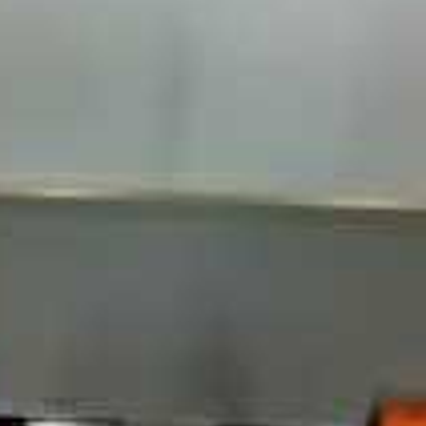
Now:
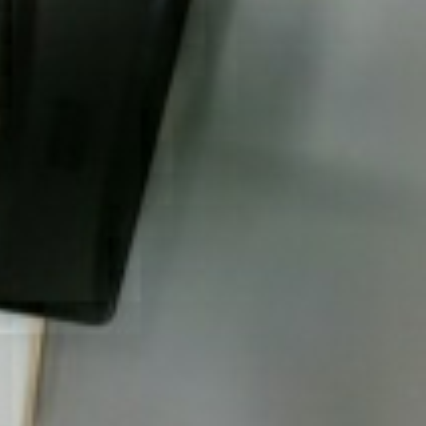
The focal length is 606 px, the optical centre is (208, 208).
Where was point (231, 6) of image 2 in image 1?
out of view
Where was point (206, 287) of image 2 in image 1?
out of view
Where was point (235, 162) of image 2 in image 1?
out of view
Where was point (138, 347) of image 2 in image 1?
out of view
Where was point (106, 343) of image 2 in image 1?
out of view
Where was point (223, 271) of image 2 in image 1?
out of view
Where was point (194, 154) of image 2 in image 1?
out of view
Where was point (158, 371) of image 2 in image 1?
out of view
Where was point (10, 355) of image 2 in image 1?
out of view
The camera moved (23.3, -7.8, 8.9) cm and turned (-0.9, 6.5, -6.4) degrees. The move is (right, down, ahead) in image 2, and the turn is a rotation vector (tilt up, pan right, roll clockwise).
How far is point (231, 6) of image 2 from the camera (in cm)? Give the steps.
Match in image 1: out of view, so can't triangulate
Depth by eye ≈ 20.5 cm
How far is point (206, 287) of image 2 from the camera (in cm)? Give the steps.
Match in image 1: out of view, so can't triangulate
Depth by eye ≈ 24.4 cm
